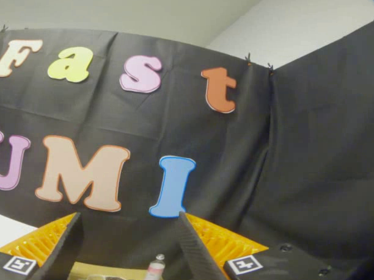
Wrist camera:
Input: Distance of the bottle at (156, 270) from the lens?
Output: 59.9 centimetres.
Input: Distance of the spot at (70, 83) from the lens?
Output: 70.5 centimetres.
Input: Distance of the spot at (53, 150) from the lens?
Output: 63.0 centimetres.
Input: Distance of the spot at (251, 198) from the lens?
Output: 90.4 centimetres.
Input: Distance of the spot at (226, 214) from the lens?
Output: 88.2 centimetres.
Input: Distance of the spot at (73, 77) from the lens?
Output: 71.6 centimetres.
